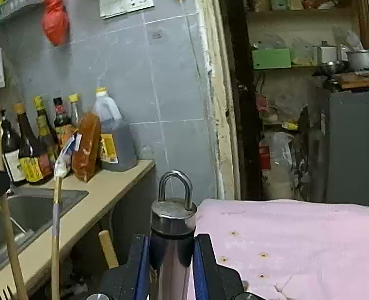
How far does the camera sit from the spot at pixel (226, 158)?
87.9 cm
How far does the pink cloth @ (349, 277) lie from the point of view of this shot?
36.6 cm
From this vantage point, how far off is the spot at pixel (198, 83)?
81.8 cm
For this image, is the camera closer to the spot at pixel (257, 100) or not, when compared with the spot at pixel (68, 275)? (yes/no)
no
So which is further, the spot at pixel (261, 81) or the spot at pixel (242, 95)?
the spot at pixel (261, 81)
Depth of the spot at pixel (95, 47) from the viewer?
86.4 cm
